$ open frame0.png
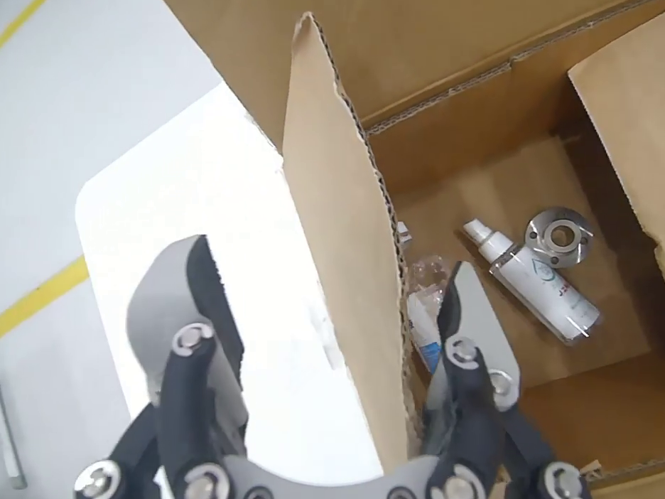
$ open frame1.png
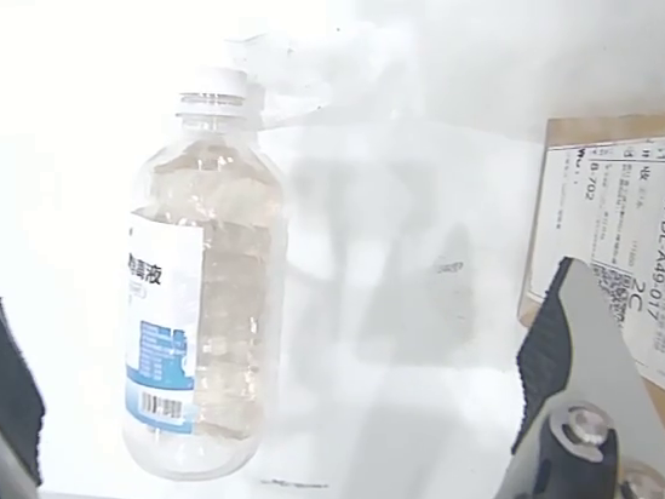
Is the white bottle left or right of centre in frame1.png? Left.
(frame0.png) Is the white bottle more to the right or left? Right.
